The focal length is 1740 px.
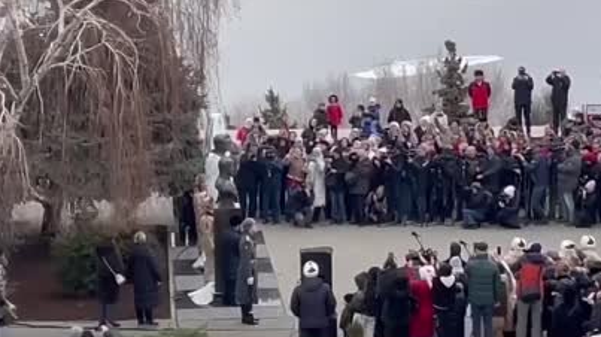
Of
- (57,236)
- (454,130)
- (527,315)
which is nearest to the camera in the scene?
(527,315)

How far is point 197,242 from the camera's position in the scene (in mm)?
22158

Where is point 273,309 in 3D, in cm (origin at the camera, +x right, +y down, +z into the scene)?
(-30, 159, 1962)

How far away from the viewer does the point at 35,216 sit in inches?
938

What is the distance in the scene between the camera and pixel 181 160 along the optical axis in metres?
21.6

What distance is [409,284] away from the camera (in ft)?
55.2

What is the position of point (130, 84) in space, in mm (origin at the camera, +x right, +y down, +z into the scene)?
(-1806, -895, 18466)

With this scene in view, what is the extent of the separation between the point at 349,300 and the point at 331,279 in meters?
2.58

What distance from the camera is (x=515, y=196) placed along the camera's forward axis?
23148 millimetres

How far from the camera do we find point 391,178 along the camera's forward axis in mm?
23370

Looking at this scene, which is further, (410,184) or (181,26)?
(410,184)

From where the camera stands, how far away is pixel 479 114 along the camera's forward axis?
92.5 feet

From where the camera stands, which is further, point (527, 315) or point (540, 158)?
point (540, 158)

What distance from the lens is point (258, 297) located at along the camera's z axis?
20027 mm

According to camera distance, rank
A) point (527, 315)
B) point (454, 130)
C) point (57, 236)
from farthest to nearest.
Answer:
point (454, 130)
point (57, 236)
point (527, 315)

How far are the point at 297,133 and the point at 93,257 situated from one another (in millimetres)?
7506

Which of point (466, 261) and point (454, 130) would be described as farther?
point (454, 130)

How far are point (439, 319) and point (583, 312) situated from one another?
57.8 inches

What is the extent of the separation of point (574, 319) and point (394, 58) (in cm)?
4503

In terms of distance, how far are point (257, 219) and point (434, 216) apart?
241 cm

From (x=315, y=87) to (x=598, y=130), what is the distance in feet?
86.1

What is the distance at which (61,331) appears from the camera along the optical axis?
61.4ft

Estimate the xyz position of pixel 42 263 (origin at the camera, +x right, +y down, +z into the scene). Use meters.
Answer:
(-3.24, 1.19, 21.87)
